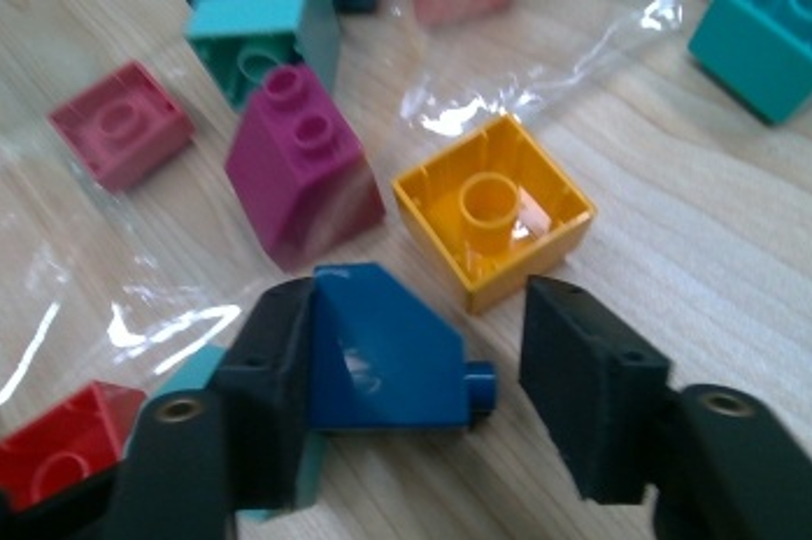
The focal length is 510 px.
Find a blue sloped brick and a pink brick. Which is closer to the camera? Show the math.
Blue sloped brick: pixel (385, 350), depth ≈ 8.6 cm
Pink brick: pixel (122, 122), depth ≈ 15.3 cm
Comparison: 8.6 < 15.3
Closer: blue sloped brick
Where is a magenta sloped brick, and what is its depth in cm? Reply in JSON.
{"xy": [305, 178], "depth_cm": 10.8}
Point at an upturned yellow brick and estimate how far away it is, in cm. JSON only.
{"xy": [494, 210], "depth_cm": 11.7}
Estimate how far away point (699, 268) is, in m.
0.119
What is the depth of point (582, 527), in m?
0.106
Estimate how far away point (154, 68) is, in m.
0.170
